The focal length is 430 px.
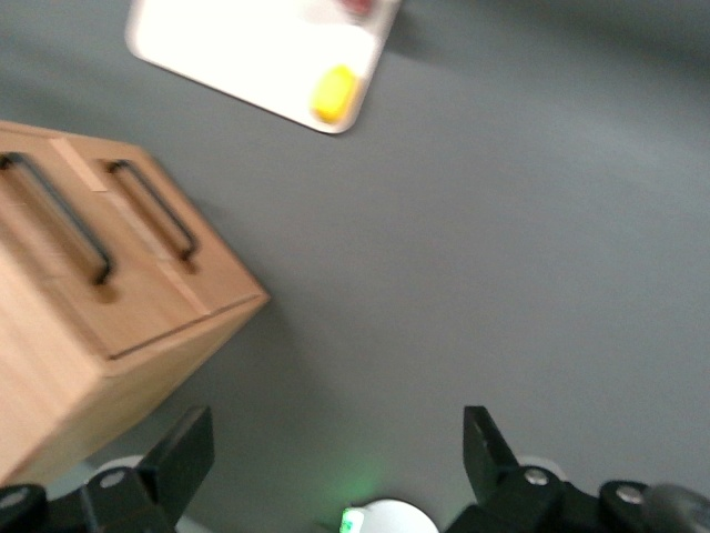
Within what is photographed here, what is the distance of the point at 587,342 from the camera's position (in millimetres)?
606

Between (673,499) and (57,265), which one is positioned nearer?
(673,499)

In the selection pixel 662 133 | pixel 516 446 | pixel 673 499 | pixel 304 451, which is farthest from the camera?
pixel 304 451

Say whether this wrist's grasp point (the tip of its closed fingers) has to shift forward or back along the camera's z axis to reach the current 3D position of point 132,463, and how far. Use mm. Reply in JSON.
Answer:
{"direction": "back", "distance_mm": 46}

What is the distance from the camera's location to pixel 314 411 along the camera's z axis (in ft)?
2.346

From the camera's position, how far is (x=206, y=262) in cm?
63.2

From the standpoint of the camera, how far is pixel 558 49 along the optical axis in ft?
1.816

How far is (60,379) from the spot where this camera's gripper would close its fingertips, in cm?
36.2

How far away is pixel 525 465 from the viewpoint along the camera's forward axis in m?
0.101

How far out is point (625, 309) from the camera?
0.588m

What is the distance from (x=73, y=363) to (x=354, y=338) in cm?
38.7

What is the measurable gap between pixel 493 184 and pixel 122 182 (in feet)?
1.710

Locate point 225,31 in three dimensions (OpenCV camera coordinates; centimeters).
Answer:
(-20.4, -35.7, 64.3)

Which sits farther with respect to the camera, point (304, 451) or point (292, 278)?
point (304, 451)

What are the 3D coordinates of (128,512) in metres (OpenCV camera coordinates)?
(-0.045, 0.047, 0.082)

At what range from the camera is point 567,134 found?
0.568 metres

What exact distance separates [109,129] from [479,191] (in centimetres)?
61.2

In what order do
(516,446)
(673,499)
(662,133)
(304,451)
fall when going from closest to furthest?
(673,499)
(662,133)
(516,446)
(304,451)

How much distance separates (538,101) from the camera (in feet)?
1.866

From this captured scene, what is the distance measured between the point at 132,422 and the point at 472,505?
80.7 cm

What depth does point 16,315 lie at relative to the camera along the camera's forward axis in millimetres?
390

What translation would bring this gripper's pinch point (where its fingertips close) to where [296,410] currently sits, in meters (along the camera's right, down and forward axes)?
(-0.097, 0.189, 0.566)

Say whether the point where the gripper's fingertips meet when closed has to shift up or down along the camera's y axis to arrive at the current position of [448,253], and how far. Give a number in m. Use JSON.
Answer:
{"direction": "up", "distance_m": 0.073}

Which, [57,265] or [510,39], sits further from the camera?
[510,39]

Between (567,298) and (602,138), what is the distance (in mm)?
220

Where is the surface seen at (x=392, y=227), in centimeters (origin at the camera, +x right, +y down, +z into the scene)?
(4.8, -6.0, 63.8)

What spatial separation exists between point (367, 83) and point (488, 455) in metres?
0.593
